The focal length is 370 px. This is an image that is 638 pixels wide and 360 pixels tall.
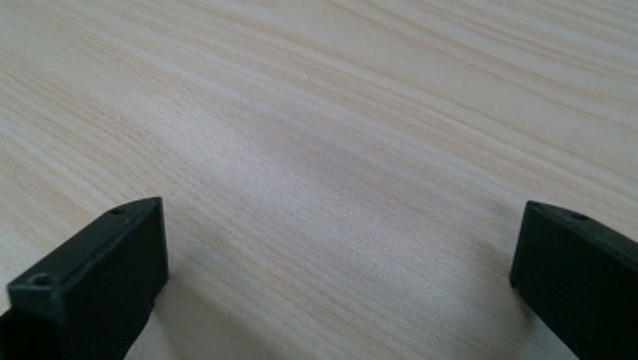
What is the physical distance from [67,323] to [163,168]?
0.220 ft

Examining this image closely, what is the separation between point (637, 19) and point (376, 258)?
144 millimetres

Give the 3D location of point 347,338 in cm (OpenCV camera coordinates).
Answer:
(0.7, 4.0, 9.3)

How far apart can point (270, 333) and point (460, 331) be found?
0.158ft

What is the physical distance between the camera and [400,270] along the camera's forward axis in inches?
4.02

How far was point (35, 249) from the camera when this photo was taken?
99 mm

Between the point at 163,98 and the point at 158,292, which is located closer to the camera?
the point at 158,292

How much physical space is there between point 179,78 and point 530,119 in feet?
0.396

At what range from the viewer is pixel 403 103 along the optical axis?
0.422ft

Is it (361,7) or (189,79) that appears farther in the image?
(361,7)

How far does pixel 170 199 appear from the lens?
0.355 ft

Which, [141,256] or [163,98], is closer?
[141,256]

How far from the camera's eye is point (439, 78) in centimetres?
13.5

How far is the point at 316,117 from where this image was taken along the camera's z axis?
0.408 feet

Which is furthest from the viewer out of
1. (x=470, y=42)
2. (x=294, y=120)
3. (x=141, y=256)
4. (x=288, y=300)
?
(x=470, y=42)

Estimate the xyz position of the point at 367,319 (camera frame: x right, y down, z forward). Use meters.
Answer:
(0.012, 0.036, 0.096)

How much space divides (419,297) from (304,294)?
3.0cm

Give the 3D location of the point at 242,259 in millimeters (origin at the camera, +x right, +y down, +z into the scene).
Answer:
(-21, 22, 101)

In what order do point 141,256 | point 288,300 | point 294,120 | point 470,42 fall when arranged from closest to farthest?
1. point 141,256
2. point 288,300
3. point 294,120
4. point 470,42

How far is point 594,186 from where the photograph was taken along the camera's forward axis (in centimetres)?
11.6

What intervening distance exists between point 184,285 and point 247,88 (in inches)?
2.71

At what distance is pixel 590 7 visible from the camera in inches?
6.06

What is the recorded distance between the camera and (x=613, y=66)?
139 mm
